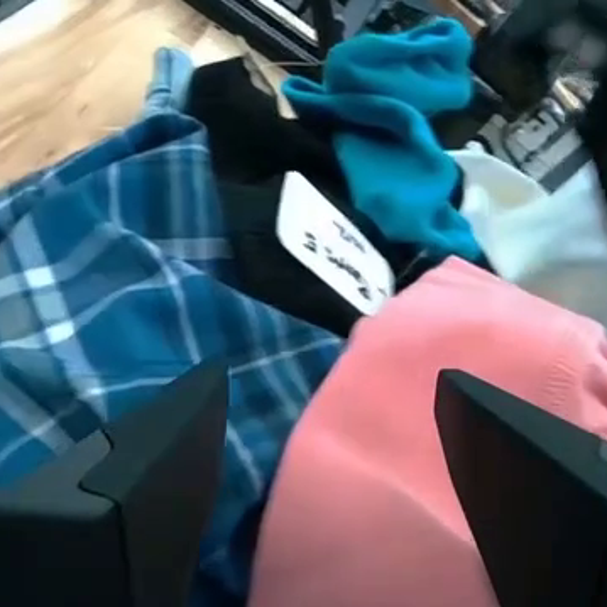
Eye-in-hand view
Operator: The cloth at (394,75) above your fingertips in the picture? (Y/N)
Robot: Y
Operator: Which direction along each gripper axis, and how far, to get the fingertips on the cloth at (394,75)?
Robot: right: 3.8 cm; up: 6.5 cm; forward: 14.6 cm
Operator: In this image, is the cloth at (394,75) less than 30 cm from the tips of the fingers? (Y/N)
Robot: Y
